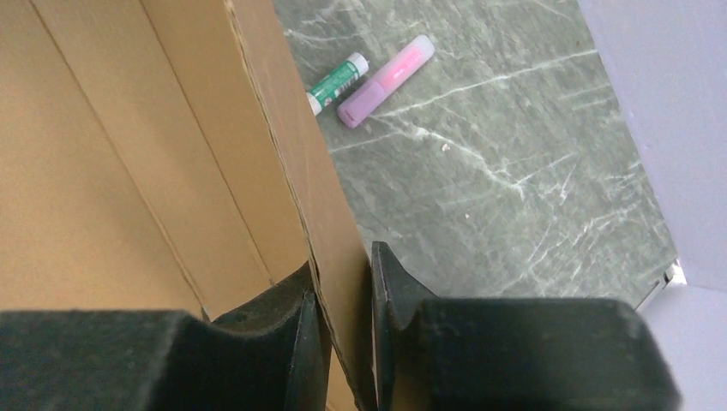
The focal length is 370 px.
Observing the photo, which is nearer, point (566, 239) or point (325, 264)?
point (325, 264)

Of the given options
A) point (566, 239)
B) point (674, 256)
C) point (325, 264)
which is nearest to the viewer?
point (325, 264)

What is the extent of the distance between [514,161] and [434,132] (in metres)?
0.108

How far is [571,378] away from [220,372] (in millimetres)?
36

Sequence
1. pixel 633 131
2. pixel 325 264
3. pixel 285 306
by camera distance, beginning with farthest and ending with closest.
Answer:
pixel 633 131, pixel 325 264, pixel 285 306

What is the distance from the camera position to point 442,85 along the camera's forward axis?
1.247 ft

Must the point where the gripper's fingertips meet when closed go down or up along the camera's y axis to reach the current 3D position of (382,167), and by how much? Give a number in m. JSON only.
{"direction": "up", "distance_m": 0.054}

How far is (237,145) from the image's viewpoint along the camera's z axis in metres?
0.279

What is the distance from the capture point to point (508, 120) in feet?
1.354

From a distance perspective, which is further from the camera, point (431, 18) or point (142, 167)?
point (431, 18)

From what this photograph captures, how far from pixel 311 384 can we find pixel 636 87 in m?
0.537

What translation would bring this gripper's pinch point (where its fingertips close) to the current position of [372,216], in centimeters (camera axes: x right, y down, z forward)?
(0.8, -0.7, 20.9)

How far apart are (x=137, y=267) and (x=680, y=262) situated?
0.689 meters

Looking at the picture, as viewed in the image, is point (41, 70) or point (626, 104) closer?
point (41, 70)

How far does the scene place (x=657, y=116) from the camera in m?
0.454

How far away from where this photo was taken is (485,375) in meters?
0.030

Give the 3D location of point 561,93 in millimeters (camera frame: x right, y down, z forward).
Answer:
(226, -131, 438)

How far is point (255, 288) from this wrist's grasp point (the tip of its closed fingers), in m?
0.200

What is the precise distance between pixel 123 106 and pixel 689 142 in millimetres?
588

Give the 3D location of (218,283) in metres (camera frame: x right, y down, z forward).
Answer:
(-0.125, 0.066, 0.305)

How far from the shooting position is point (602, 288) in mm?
481

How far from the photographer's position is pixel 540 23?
42.3 centimetres

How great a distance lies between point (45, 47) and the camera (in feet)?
0.801

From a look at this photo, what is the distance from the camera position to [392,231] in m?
0.367

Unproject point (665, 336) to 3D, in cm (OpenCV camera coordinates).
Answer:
(40.9, 18.3, 51.0)

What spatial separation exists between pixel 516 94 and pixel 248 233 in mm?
321

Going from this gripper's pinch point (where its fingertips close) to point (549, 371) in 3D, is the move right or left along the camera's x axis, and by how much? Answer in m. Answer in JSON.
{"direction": "right", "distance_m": 0.020}
